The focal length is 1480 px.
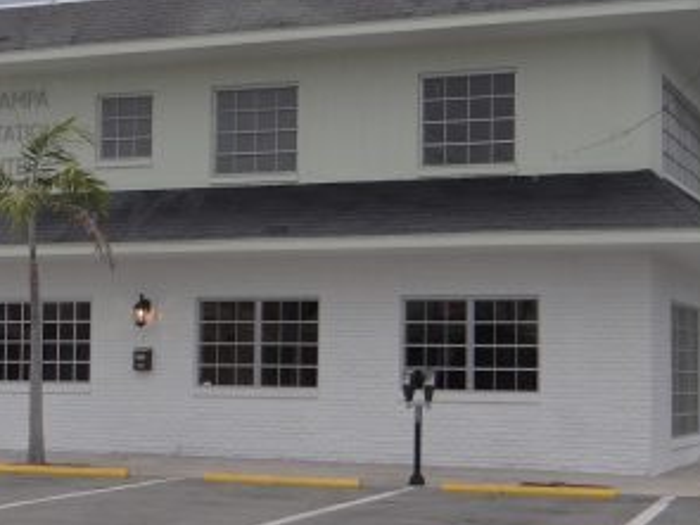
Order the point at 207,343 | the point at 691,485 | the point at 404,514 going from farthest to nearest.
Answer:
the point at 207,343, the point at 691,485, the point at 404,514

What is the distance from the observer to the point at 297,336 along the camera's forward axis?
69.3 feet

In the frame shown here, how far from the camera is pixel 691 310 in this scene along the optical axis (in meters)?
22.7

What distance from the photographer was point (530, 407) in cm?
1979

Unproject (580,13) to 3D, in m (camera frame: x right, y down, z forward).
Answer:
(2.97, -3.22, 19.30)

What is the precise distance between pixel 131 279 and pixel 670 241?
26.2 feet

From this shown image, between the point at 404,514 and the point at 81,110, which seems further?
the point at 81,110

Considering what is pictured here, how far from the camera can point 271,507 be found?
15.9 metres

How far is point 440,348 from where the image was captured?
2038cm

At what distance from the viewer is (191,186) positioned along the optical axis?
22070mm

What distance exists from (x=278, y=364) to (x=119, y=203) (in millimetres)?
3458

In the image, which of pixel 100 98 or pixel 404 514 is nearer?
pixel 404 514

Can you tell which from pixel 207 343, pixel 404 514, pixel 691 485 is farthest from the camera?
pixel 207 343

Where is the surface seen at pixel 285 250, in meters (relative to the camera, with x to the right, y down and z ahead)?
(-0.86, -0.16, 19.92)

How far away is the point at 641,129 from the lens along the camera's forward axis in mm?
19926

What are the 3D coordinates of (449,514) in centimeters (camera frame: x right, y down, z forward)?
(102, 259, 1534)

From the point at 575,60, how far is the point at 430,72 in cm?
203

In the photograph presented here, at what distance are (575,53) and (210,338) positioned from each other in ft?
21.5

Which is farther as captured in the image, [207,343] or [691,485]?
[207,343]

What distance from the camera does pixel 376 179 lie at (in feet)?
69.3

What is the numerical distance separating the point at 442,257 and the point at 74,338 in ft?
19.4

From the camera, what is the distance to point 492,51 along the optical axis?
20712 mm

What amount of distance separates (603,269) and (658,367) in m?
1.48
